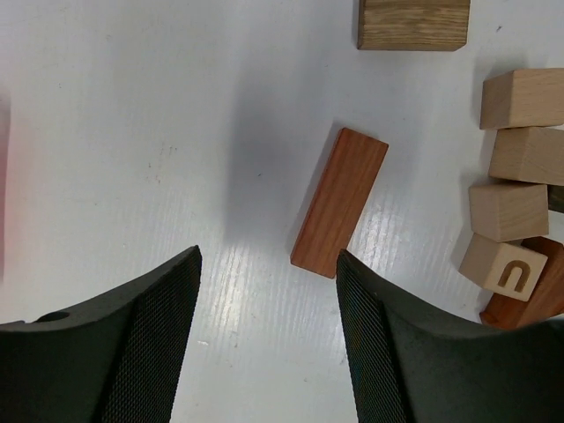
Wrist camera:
How wide should I open the fingers to get around the thin reddish-brown block at pixel (357, 156)? Answer in a sentence.
Answer: Side to side, the width of the thin reddish-brown block at pixel (357, 156) is about 30 mm.
I'd like the real length of the thin reddish-brown block at pixel (357, 156), please. Answer in a sentence.
Answer: The length of the thin reddish-brown block at pixel (357, 156) is about 88 mm.
Tell me how far into the scene the light tan wooden cube at pixel (506, 269) sits, measured from the camera. Answer in a sentence.
Answer: The camera sees the light tan wooden cube at pixel (506, 269) at a depth of 198 mm.
how far away is the thin reddish-brown block at pixel (357, 156) from the camera in this shot
Answer in a sentence.
Answer: The camera sees the thin reddish-brown block at pixel (357, 156) at a depth of 202 mm.
